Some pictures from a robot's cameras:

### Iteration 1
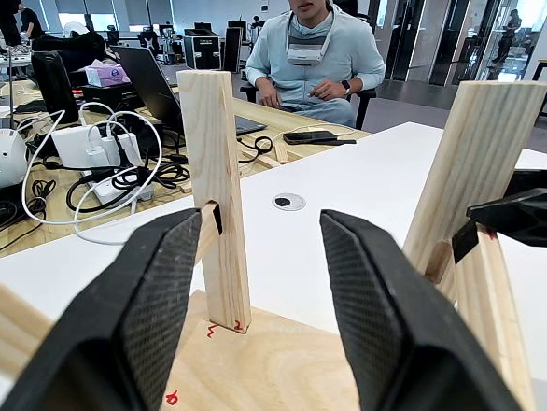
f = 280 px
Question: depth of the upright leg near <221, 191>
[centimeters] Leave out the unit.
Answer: 17

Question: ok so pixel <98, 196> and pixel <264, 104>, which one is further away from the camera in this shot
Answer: pixel <264, 104>

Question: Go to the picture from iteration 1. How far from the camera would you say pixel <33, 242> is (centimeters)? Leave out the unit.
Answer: 40


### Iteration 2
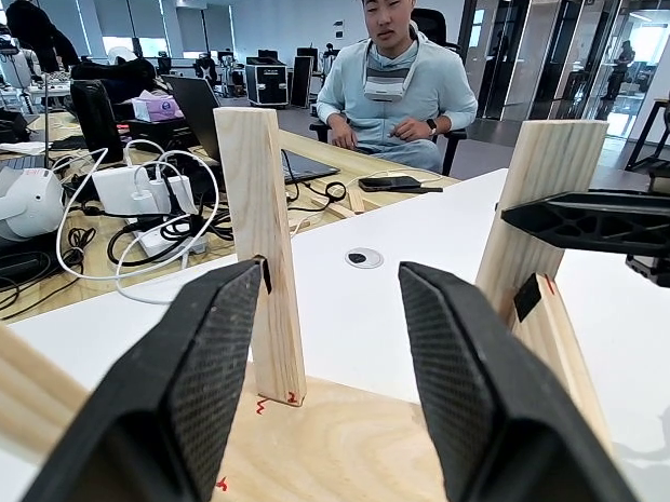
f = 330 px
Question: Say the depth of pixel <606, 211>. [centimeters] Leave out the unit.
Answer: 16

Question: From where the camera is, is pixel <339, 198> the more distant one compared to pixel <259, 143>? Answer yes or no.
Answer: yes

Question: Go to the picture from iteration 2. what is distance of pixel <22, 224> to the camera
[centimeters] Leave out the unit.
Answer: 44


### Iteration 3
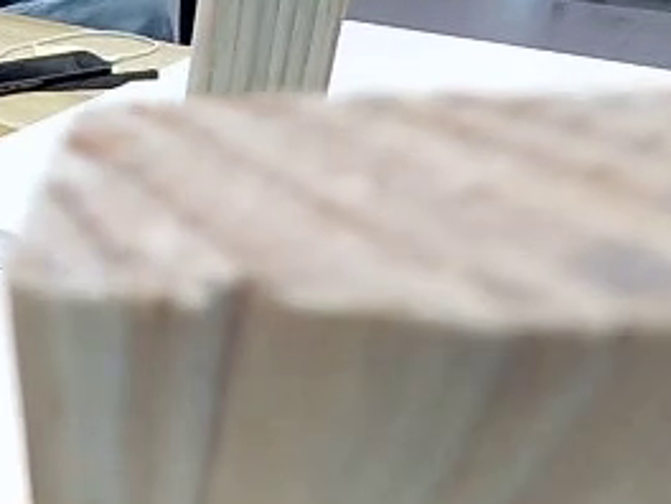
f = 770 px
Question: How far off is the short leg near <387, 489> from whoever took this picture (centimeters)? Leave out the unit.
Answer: 5

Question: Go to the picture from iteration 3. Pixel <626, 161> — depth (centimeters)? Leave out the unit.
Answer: 5


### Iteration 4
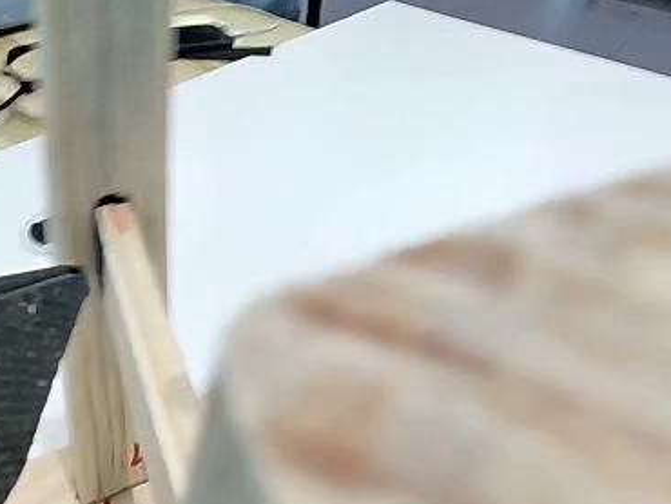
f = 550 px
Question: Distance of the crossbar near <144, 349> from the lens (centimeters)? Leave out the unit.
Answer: 12

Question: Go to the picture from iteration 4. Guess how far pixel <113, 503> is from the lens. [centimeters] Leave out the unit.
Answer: 24

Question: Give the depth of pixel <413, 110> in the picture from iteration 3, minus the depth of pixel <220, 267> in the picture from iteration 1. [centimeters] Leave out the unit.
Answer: -15


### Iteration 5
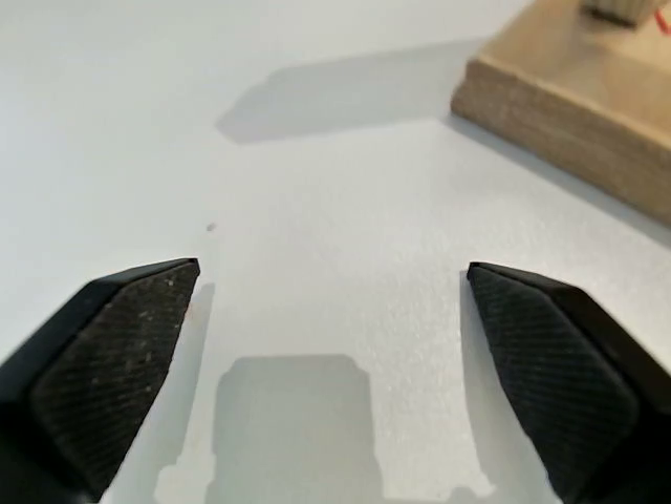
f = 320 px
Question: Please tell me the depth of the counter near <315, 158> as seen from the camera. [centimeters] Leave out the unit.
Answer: 13

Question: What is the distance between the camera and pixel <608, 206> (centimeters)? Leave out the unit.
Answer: 10

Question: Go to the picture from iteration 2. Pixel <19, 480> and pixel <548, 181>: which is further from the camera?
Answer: pixel <19, 480>

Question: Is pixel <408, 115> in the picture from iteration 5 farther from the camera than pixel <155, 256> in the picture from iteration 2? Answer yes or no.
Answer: no

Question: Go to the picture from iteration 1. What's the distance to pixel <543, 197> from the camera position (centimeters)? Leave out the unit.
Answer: 14

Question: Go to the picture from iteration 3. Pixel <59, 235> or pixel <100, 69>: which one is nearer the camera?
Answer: pixel <59, 235>

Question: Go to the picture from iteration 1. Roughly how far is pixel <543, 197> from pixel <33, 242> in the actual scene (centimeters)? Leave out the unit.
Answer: 55

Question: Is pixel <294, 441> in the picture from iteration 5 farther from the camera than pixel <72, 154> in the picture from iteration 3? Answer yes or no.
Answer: yes

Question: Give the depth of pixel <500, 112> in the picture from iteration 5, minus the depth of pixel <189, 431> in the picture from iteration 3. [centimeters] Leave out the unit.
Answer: 7

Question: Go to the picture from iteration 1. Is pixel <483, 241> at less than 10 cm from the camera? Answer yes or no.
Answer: no

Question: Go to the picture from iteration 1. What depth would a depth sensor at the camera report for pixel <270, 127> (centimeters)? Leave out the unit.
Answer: 93

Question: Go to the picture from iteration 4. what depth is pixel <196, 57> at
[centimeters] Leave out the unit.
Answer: 67

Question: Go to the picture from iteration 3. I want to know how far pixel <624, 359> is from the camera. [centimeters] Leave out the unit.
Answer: 4

